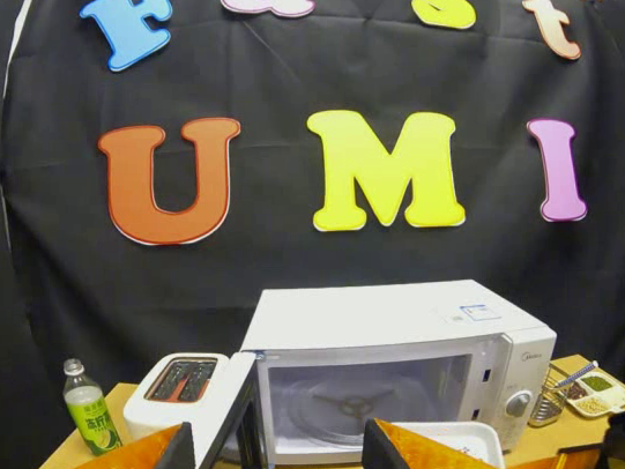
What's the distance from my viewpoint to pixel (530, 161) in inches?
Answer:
30.5
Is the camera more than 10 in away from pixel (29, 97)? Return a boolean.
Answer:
True
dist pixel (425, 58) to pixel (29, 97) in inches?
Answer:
37.3
